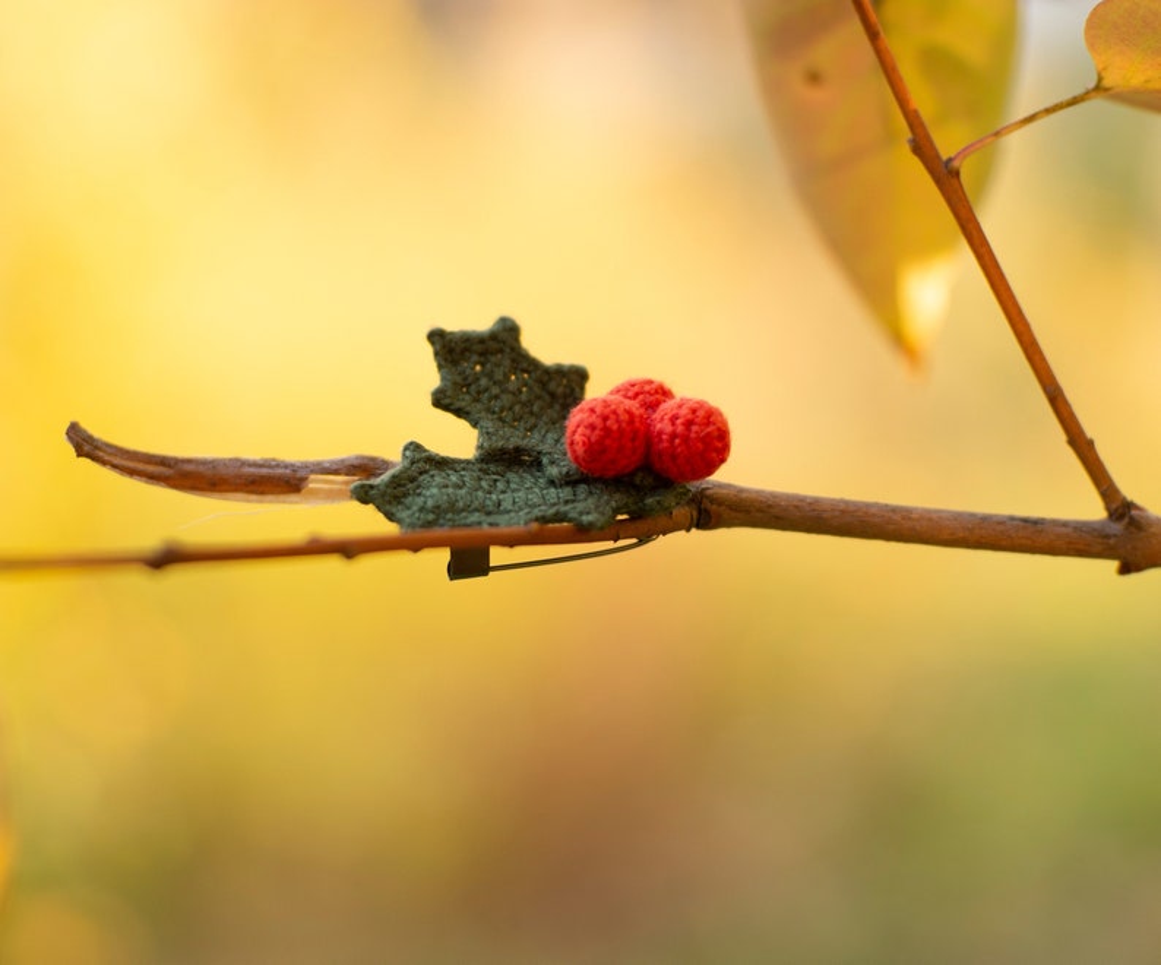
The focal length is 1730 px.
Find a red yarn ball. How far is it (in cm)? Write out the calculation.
Location: (687, 440)
Edge pixels: (664, 475), (711, 405)
Apparent span = √((711 - 664)² + (475 - 405)²) = 84 px
Actual span ≈ 1.2 cm
Distance = focal length · actual span / apparent span = 1730 · 1.2 / 84 = 24.7 cm
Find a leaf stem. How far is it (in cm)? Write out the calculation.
Location: (1021, 125)
Edge pixels: (946, 163), (1104, 88)
Apparent span = √((1104 - 946)² + (163 - 88)²) = 175 px
Actual span ≈ 2.5 cm
Distance = focal length · actual span / apparent span = 1730 · 2.5 / 175 = 24.7 cm
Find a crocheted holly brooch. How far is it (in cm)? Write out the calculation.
Location: (547, 445)
Edge pixels: (351, 486), (728, 442)
Apparent span = √((728 - 351)² + (486 - 442)²) = 380 px
Actual span ≈ 5.3 cm
Distance = focal length · actual span / apparent span = 1730 · 5.3 / 380 = 24.1 cm
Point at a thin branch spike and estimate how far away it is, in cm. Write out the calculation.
Location: (234, 472)
Edge pixels: (73, 449), (392, 467)
Apparent span = √((392 - 73)² + (467 - 449)²) = 320 px
Actual span ≈ 4.3 cm
Distance = focal length · actual span / apparent span = 1730 · 4.3 / 320 = 23.2 cm
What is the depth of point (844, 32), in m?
0.325
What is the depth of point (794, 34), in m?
0.328
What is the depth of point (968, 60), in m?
0.327
